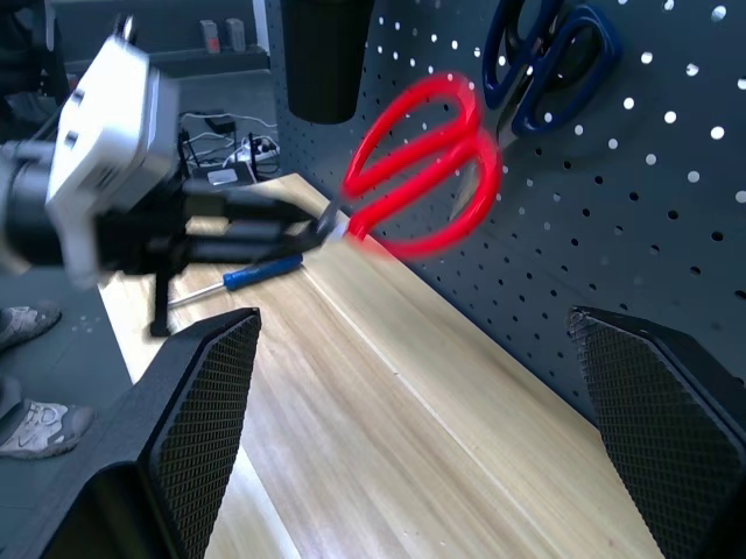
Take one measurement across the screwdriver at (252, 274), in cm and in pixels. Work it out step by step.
Real span ≈ 12.0 cm
Opposite edges: (190, 293), (301, 261)
Apparent span = √((301 − 190)² + (293 − 261)²) = 116 px
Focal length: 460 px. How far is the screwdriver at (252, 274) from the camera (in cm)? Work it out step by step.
Depth = focal length × real span / apparent span = 460 × 12.0 / 116 = 47.6 cm
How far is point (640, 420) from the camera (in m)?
0.077
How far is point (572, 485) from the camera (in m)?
0.320
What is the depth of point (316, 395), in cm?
37.7
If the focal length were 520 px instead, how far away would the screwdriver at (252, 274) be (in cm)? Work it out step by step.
Depth = focal length × real span / apparent span = 520 × 12.0 / 116 = 53.8 cm
